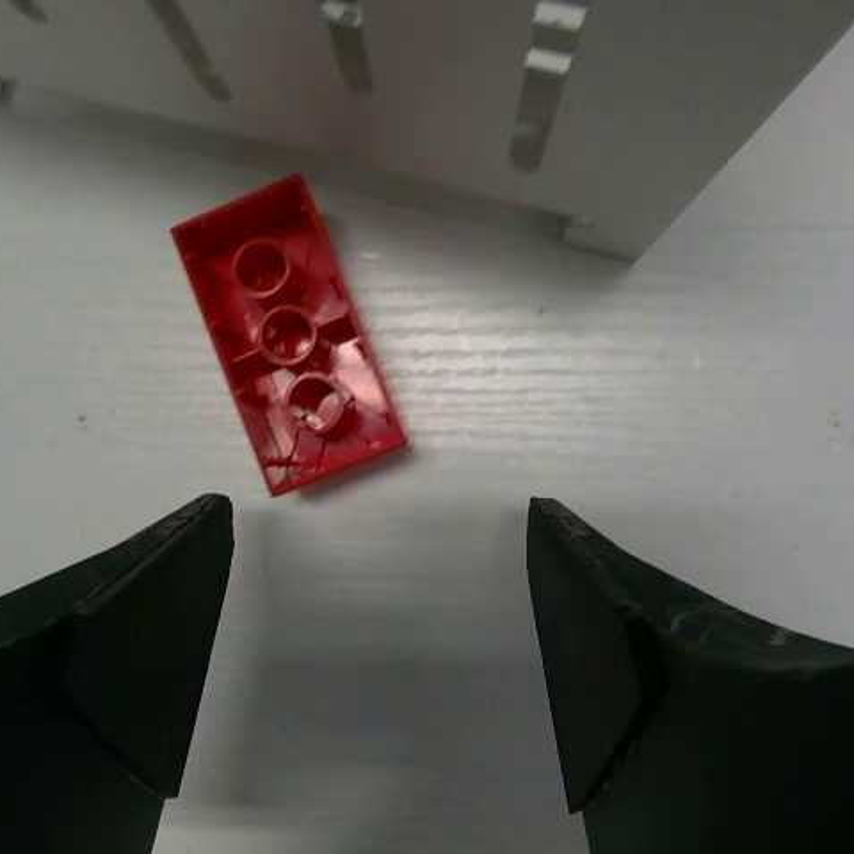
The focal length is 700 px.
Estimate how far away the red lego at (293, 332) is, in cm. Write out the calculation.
Physical size ~ 3.2 cm
Opposite edges: (221, 361), (355, 308)
Apparent size = sqrt((355 - 221)**2 + (361 - 308)**2) = 144 px
Distance from the camera = focal length * physical size / apparent size = 700 * 3.2 / 144 = 15.6 cm
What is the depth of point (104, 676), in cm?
8.8
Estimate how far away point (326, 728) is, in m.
0.169
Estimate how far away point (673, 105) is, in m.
0.105
